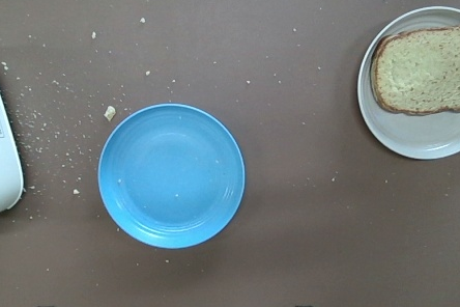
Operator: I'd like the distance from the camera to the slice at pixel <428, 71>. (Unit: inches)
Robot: 20.4
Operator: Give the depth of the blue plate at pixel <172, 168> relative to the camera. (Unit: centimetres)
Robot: 56.0
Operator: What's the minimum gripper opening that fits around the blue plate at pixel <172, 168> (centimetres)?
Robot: 19.6
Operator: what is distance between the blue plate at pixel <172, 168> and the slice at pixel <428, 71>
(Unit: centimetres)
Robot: 36.1
